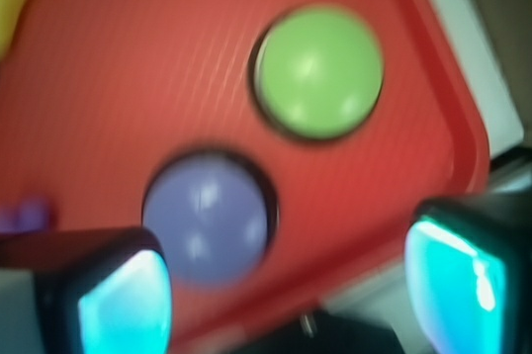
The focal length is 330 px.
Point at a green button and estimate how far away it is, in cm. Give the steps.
Location: (318, 78)
Opposite edges: (318, 6), (318, 138)
Span in pixels = 138 - 6 = 132 px
Real span ~ 7.7 cm
Depth = focal length * real span / span in pixels = 330 * 7.7 / 132 = 19.2 cm
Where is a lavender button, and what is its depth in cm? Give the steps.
Location: (211, 217)
Opposite edges: (182, 159), (246, 274)
Span in pixels = sqrt((246 - 182)**2 + (274 - 159)**2) = 132 px
Real span ~ 7.6 cm
Depth = focal length * real span / span in pixels = 330 * 7.6 / 132 = 19.0 cm
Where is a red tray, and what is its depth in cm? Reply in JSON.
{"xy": [123, 73], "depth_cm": 21.0}
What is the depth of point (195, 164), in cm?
18.5
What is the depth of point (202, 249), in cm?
18.3
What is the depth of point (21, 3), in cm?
19.8
